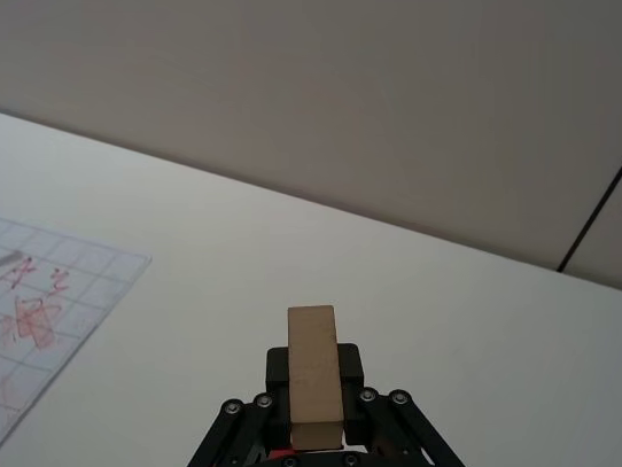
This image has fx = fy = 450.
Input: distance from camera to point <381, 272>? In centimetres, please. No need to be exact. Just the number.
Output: 38
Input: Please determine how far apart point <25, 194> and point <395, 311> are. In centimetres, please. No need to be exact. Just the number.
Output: 34
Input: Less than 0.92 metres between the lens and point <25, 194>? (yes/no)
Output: yes
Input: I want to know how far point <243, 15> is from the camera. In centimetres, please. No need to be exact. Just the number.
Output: 36
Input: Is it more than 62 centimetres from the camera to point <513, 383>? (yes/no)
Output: no
